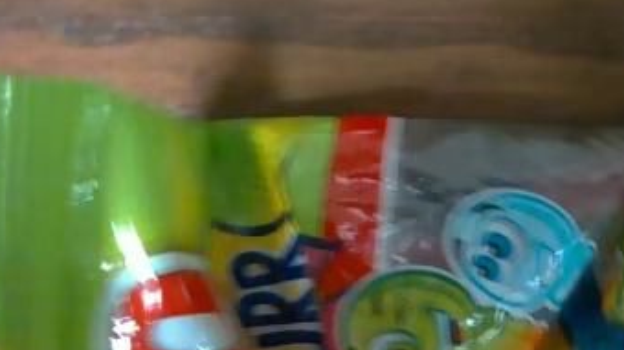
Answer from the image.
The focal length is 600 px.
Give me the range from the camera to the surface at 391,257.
85 mm
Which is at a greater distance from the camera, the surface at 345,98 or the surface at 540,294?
the surface at 345,98
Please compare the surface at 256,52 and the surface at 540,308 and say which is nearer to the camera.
the surface at 540,308
